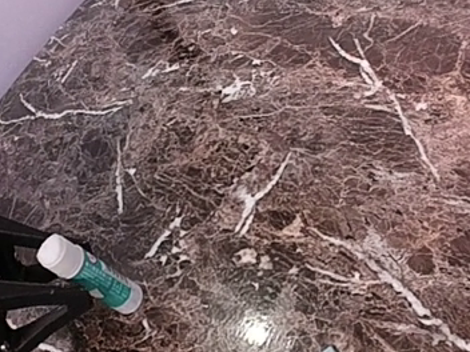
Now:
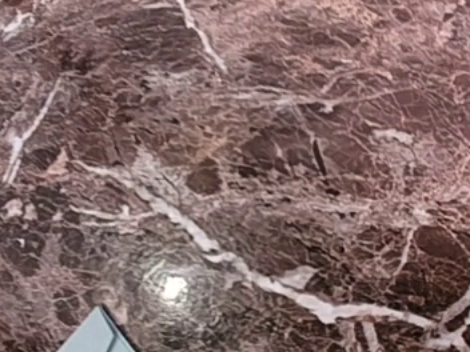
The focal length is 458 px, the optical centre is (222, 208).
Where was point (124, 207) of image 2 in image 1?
[356, 273]
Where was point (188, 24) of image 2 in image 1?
[406, 131]
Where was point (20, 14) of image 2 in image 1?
[238, 79]
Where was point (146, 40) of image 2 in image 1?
[370, 137]
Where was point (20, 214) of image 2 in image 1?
[255, 262]
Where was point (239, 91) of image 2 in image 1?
[449, 198]
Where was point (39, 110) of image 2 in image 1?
[271, 176]
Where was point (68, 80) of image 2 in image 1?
[299, 156]
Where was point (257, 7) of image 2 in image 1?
[461, 128]
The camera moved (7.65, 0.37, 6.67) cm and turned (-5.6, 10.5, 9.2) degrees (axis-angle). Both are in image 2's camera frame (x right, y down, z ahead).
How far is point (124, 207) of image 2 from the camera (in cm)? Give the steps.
Match in image 1: (356, 273)
Lens distortion: too large to triangulate
Depth by eye: about 20.3 cm
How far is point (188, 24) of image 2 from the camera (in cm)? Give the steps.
Match in image 1: (406, 131)
Lens distortion: too large to triangulate
Depth by eye: about 23.3 cm
